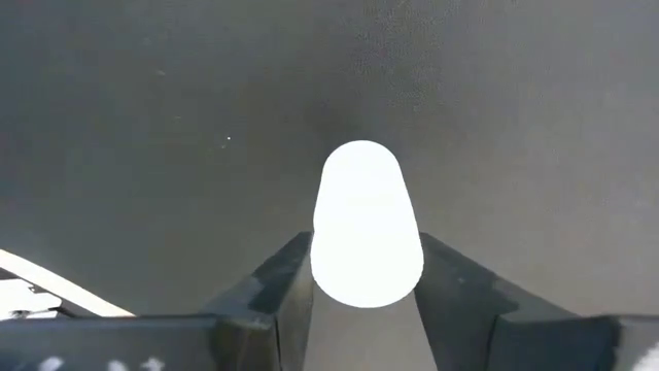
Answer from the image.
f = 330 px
Between the white bottle at (367,227) and the surface at (550,275), the one closer to the camera is the white bottle at (367,227).
Between the surface at (551,77) and the surface at (483,331), the one closer to the camera is the surface at (483,331).
Between the surface at (524,313) and the surface at (44,89), the one closer to the camera is the surface at (524,313).
